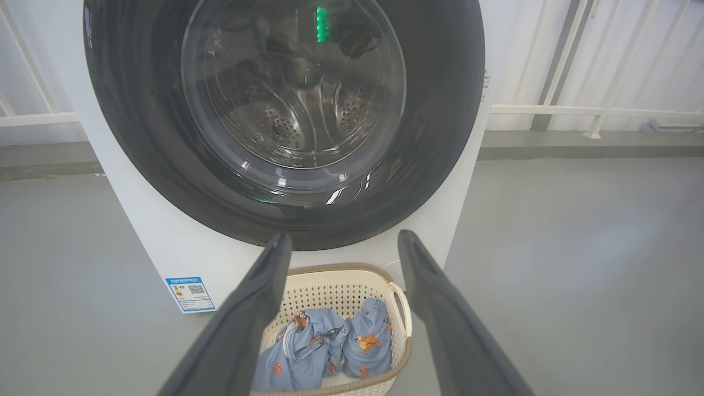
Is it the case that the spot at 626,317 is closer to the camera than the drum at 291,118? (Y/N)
N
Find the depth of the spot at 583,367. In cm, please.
48.8 centimeters
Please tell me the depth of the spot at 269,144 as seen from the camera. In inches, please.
17.0 inches
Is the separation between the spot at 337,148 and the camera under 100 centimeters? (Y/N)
Y
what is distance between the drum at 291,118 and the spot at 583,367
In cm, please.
69.9 centimeters
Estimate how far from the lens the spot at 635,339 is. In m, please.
0.531 meters
